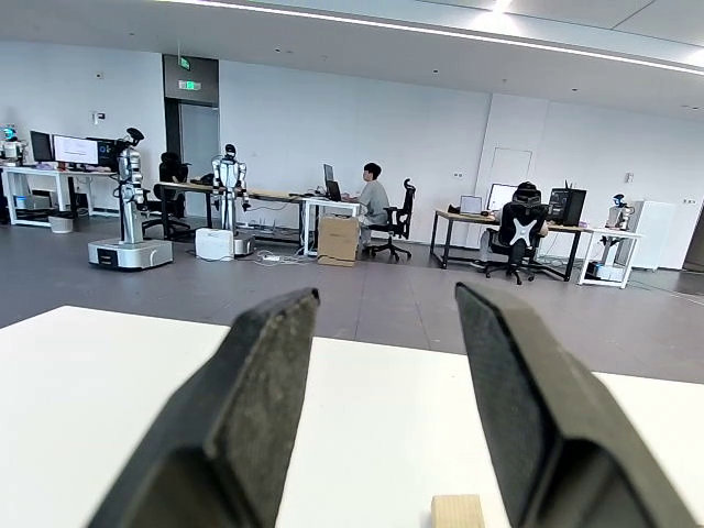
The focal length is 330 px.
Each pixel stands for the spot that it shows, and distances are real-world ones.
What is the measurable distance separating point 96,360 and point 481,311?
0.50 metres

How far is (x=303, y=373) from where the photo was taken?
86mm

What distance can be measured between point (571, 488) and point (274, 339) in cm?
5.9

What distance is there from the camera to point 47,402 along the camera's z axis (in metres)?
0.33

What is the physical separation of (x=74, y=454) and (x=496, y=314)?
14.73 inches

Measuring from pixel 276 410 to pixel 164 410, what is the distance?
0.068 ft

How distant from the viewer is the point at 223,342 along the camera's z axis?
65mm

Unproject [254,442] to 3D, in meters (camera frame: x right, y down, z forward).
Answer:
(-0.022, 0.030, 0.061)

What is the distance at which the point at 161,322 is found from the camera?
51.3 cm

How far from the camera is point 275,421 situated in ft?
0.23

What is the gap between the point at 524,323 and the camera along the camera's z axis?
0.223 ft

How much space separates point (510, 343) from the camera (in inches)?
2.54

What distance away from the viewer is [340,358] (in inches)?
18.85

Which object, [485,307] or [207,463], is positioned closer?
[207,463]

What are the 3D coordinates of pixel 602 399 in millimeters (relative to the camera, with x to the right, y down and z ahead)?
(39, 20, 57)

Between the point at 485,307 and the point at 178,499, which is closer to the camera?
the point at 178,499

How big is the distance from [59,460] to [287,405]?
330 millimetres

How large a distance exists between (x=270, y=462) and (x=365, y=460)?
279 mm

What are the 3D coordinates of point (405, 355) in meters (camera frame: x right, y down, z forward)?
(0.050, 0.114, 0.507)

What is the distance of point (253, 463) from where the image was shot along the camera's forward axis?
6.0 cm
